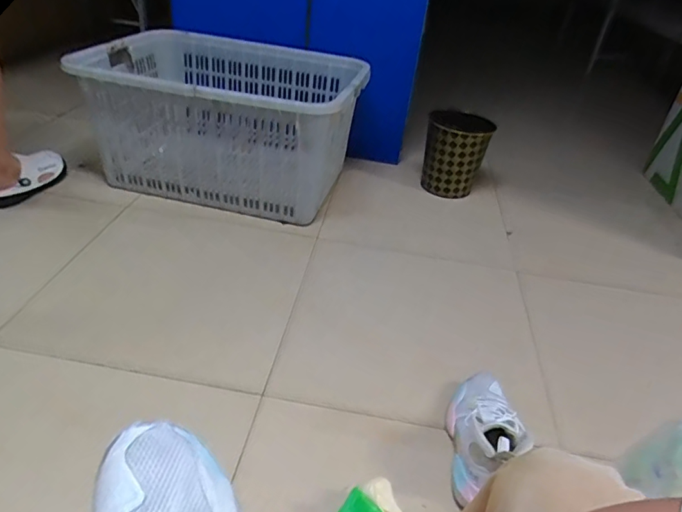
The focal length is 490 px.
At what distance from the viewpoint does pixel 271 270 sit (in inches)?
54.77

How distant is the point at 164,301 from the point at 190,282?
12.0 centimetres

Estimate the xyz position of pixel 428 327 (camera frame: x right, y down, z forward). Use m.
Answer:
(0.263, 0.215, 1.470)

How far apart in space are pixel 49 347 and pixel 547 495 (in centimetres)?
103.7

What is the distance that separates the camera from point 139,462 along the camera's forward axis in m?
0.377

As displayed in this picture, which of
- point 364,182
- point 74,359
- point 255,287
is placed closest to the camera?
point 74,359

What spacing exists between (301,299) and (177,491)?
87.1cm

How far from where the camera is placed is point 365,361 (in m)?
1.167

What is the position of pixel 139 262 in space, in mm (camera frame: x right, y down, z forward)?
(-502, 17, 1226)

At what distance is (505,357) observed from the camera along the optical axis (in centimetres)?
141.1

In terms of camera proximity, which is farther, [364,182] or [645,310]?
[364,182]

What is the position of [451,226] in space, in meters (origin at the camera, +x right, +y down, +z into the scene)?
(0.390, -0.106, 1.735)

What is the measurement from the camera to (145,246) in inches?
50.67

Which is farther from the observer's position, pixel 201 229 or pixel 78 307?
pixel 201 229

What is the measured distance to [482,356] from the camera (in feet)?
4.690

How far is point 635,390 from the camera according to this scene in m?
1.390

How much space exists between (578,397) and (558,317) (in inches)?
9.19

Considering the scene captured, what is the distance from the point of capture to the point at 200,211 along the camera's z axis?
4.994 ft

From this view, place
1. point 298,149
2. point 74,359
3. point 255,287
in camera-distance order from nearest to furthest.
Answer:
point 74,359
point 255,287
point 298,149

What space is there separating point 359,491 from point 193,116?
112.4cm

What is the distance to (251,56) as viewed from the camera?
191.3cm

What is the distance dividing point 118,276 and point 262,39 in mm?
1248
